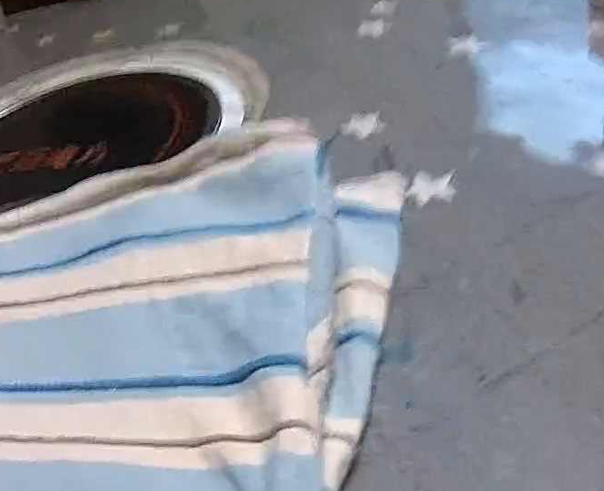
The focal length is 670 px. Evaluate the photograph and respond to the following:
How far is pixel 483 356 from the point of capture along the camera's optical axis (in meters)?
0.212

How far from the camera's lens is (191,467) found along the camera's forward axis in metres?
0.170

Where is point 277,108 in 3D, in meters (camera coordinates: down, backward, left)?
(-0.078, -0.377, 0.014)

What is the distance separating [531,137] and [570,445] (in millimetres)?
174

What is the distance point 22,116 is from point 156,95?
0.114 metres

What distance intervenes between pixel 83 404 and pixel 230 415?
2.14 inches

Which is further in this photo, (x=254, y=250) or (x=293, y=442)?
(x=254, y=250)

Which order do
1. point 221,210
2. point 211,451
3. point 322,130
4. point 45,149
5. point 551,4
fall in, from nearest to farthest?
point 211,451 → point 221,210 → point 322,130 → point 45,149 → point 551,4

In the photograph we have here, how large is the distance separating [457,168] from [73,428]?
19.6 cm

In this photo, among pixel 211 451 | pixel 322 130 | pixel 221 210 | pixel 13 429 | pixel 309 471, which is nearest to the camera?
pixel 309 471

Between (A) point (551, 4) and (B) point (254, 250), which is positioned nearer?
(B) point (254, 250)

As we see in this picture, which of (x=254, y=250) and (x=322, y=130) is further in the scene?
(x=322, y=130)

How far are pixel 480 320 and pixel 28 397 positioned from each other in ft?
0.523

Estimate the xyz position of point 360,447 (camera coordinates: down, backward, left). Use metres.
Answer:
(0.059, -0.192, -0.017)

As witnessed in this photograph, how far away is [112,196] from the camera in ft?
0.937

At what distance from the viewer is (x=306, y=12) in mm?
500

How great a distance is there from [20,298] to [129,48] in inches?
12.57

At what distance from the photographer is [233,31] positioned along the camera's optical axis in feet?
1.629

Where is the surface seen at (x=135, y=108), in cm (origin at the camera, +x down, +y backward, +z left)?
(-9.2, -42.4, 10.7)

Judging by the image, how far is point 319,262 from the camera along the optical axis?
0.733 feet

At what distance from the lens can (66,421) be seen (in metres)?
0.204

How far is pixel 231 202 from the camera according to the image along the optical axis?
0.251m

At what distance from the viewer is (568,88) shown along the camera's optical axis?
34.7 centimetres
